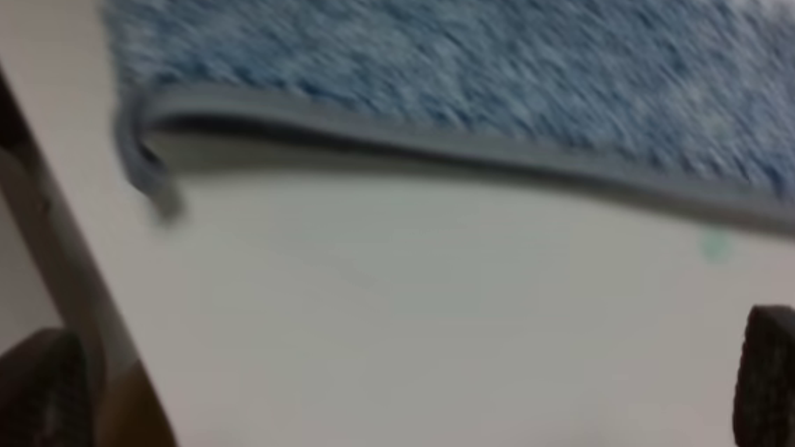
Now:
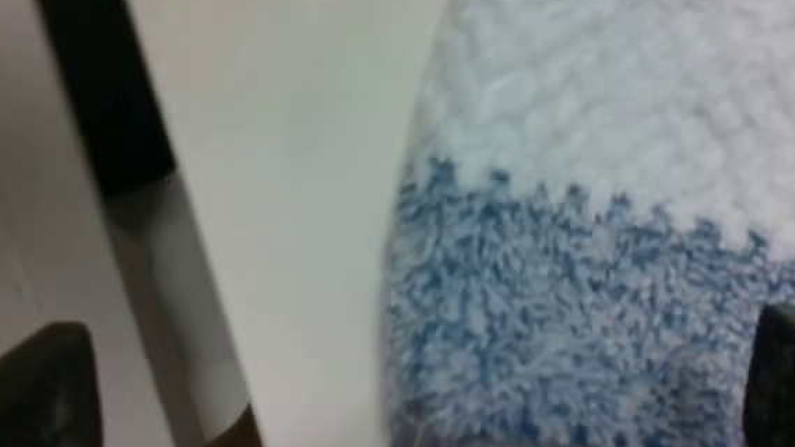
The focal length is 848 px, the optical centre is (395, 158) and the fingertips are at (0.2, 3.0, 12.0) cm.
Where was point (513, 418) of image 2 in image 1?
[191, 64]
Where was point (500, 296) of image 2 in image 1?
out of view
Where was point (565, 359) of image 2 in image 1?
[234, 30]
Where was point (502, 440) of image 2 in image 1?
[182, 77]
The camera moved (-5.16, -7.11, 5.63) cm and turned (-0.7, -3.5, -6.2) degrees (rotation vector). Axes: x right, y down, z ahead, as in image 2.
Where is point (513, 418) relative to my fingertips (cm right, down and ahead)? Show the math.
Same point in image 1: (191, 64)
Lens distortion: small
Corrected for the turn = (191, 64) rotated by (0.7, 3.5, 6.2) degrees = (256, 36)
Disparity in y = 36 - 418 = -382 px
Pixels from centre = 36 - 158 = -122 px
Depth = (focal length · move down - pixels from centre · move ahead) / disparity = (848 · (-7.11) - (-122) · 5.63) / (-382) = (-6029.28 - (-686.86)) / (-382) = -5342.42 / (-382) = 14.0 cm
Right of the camera = (x - centre x) · depth / focal length = (513 - 395) · 14.0 / 848 = 1.9 cm
Down from the camera = (y - centre y) · depth / focal length = (418 - 158) · 14.0 / 848 = 4.3 cm
From the fingertips = (right, down, depth) - fingertips = (1.9, 4.3, 14.0) - (0.2, 3.0, 12.0) = (1.7, 1.3, 2.0) cm
If I closed now, would that point be between the fingertips? no
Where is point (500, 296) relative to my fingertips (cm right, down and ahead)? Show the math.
Same point in image 1: out of view, so can't triangulate
Estimated depth ≈ 14.6 cm
Right of the camera = (x - centre x) · depth / focal length = (500 - 395) · 14.6 / 848 = 1.8 cm
Down from the camera = (y - centre y) · depth / focal length = (296 - 158) · 14.6 / 848 = 2.4 cm
From the fingertips = (right, down, depth) - fingertips = (1.8, 2.4, 14.6) - (0.2, 3.0, 12.0) = (1.6, -0.6, 2.6) cm
If I closed now, would that point be between the fingertips? no
